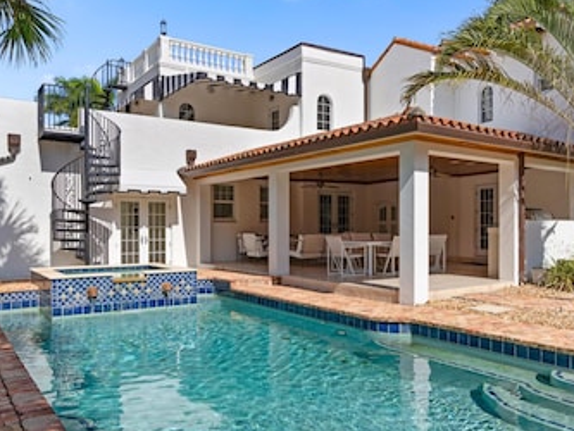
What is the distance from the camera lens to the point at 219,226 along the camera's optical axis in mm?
20846

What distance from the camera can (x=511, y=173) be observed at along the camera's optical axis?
1320cm

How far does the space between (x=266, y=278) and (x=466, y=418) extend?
32.5ft

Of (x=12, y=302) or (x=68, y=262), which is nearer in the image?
(x=12, y=302)

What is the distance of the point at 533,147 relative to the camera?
1278cm

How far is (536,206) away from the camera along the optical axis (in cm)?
1731

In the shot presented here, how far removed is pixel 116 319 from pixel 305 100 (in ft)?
40.3

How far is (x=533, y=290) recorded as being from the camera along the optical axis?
12.5m

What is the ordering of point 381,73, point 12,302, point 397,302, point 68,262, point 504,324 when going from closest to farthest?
point 504,324 < point 397,302 < point 12,302 < point 68,262 < point 381,73

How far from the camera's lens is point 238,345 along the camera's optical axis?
10017 mm

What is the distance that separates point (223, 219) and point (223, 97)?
5.50 meters

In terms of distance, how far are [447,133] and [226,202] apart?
11650 mm

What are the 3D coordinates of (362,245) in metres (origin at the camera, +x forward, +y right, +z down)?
(14.88, 2.15, 0.84)

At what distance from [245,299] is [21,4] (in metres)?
8.78

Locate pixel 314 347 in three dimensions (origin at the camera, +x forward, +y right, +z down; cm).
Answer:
(975, 52, 240)

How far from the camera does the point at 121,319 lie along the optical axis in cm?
1256

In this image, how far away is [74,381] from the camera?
8.06 meters

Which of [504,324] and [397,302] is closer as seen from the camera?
[504,324]

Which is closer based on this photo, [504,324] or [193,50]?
[504,324]

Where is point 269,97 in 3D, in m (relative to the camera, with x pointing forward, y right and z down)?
(23.45, -0.70, -5.16)

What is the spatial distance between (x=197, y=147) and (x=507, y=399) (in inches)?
599

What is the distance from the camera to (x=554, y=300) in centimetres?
1119

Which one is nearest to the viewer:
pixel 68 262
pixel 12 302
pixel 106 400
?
pixel 106 400
